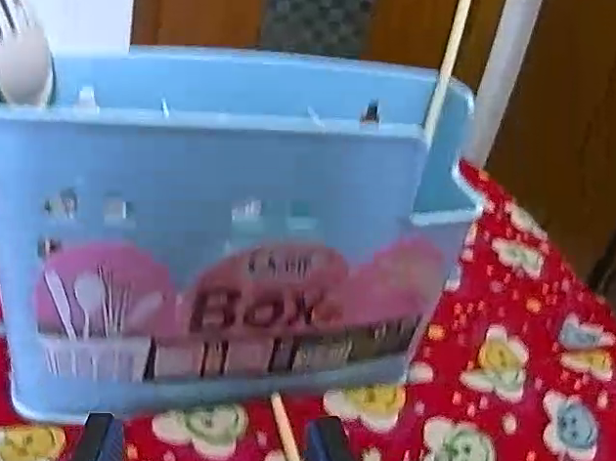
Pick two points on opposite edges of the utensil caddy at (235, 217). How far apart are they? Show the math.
Physical span: about 14.3 cm
Edges: (218, 51), (255, 395)
Apparent span = sqrt((255 - 218)^2 + (395 - 51)^2) = 346 px
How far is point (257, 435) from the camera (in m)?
0.240
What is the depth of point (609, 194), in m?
0.876
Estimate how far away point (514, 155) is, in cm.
123.3
